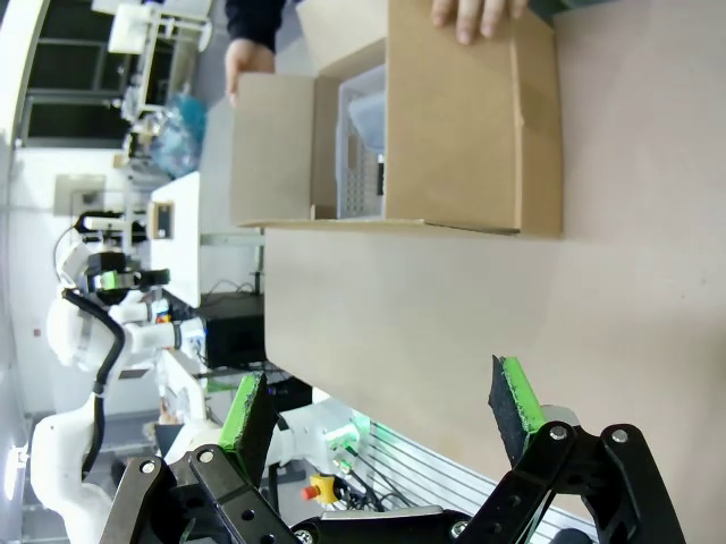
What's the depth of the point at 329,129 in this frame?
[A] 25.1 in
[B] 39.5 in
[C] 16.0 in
A
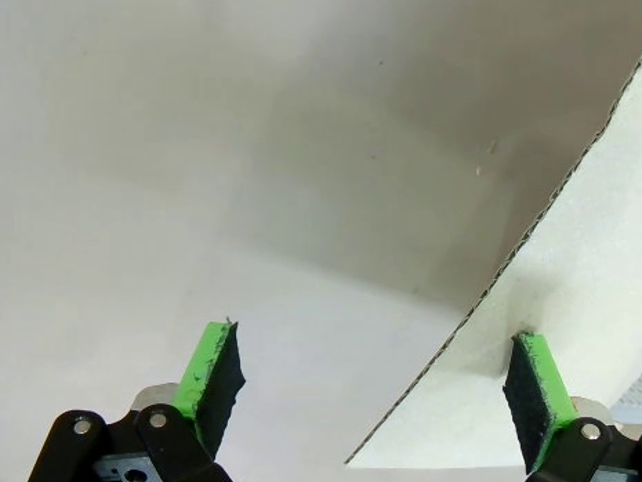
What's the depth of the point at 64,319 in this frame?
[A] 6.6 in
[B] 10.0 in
B
